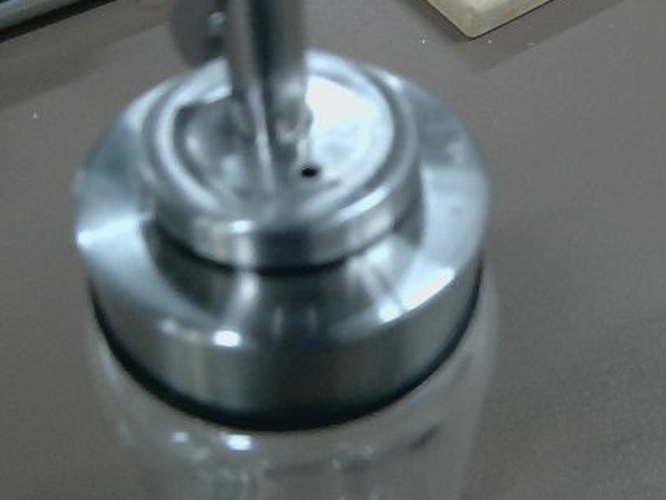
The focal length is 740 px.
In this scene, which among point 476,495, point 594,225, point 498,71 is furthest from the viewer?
point 498,71

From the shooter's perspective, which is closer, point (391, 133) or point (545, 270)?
point (391, 133)

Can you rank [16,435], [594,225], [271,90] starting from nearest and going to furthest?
1. [271,90]
2. [16,435]
3. [594,225]

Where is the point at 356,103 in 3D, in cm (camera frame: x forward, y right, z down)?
(14.6, 0.5, -2.9)

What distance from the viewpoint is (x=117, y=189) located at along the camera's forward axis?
0.14 metres

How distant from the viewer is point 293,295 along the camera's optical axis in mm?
134

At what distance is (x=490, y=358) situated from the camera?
24.8cm

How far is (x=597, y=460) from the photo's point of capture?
0.761 feet

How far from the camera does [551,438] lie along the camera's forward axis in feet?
0.78

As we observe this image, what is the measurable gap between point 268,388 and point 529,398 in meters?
0.13

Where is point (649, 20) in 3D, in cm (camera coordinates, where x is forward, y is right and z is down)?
(33.9, 14.9, -10.8)

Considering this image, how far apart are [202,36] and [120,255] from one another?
0.04 metres

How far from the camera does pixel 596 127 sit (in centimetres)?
30.6

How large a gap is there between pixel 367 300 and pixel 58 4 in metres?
0.30

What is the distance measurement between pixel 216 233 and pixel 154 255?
14 mm

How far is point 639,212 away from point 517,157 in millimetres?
52

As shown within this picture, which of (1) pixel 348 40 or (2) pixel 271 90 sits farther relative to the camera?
(1) pixel 348 40

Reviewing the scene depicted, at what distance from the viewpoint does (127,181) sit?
146 mm

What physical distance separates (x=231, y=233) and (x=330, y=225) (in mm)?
18

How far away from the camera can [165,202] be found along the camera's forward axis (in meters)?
0.13

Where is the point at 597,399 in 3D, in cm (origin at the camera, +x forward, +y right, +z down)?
(24.2, 8.6, 4.9)

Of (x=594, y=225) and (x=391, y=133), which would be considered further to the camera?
(x=594, y=225)

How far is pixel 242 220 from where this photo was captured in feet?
0.43
